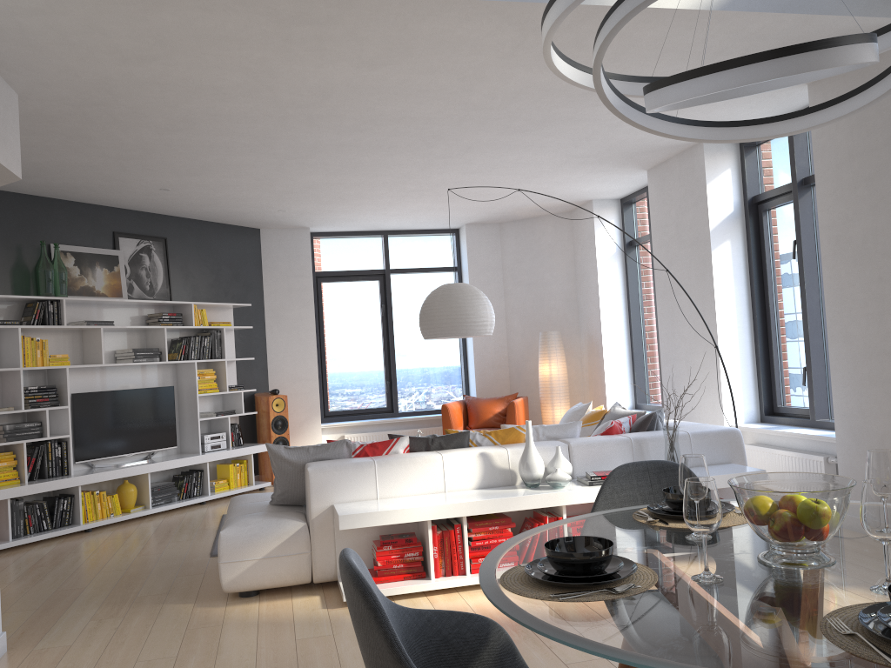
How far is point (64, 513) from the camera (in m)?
6.614
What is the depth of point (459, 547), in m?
4.420
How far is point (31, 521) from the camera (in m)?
6.364
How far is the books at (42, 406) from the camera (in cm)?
662.2
